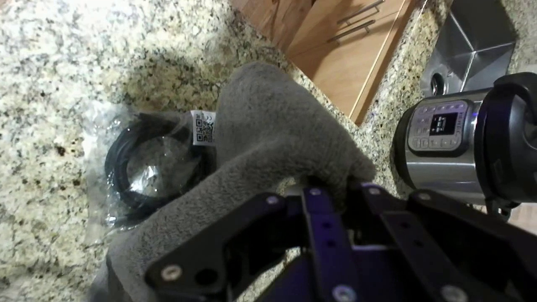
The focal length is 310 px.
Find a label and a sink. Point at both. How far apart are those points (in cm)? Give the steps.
Label: at (204, 127), depth ≈ 43.2 cm
Sink: at (489, 67), depth ≈ 114.3 cm
Gap in the image plane ≈ 94.6 cm
Depth gap = 114.3 - 43.2 = 71.1 cm
Distance = sqrt(gap in the image plane^2 + depth gap^2) = sqrt(94.6^2 + 71.1^2) = 118.3 cm
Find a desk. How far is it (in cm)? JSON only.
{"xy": [46, 167], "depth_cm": 36.0}
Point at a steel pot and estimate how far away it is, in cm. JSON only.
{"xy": [439, 174], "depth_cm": 61.1}
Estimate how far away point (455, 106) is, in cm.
58.1
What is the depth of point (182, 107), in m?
0.44
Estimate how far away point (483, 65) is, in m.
1.16
